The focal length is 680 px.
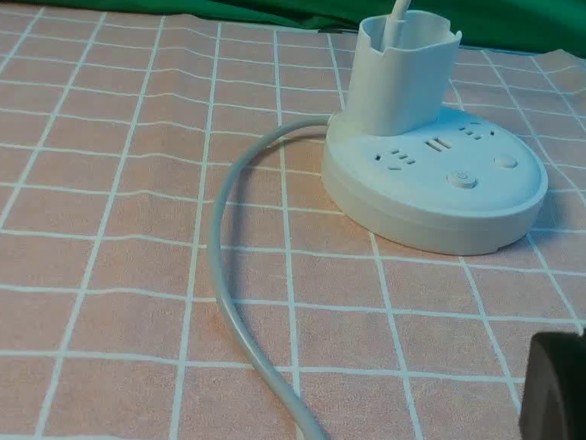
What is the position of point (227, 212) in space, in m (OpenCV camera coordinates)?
(-0.036, -0.004, 0.385)

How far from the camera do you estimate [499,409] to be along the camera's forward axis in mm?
293

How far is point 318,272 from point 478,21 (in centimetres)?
38.8

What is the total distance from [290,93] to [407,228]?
18.6 centimetres

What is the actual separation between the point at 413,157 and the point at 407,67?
0.169 ft

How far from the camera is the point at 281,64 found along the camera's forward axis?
1.831ft

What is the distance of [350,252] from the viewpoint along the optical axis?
1.209 feet

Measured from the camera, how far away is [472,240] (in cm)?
37.3

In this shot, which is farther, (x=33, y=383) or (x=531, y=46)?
(x=531, y=46)

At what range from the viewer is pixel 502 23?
0.637 meters

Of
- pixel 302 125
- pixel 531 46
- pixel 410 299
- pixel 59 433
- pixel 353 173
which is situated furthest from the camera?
pixel 531 46

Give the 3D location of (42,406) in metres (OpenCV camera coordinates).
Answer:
(-0.096, 0.071, 0.269)

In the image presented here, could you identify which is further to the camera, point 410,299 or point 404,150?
point 404,150

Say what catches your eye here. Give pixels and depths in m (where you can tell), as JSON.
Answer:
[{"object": "lamp", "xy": [441, 186], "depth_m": 0.374}, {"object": "cord", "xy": [216, 261]}]

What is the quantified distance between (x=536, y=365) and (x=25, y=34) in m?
0.523

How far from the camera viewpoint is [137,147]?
42.8 cm

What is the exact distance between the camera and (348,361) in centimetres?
30.5

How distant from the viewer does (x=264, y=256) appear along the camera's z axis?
358 millimetres
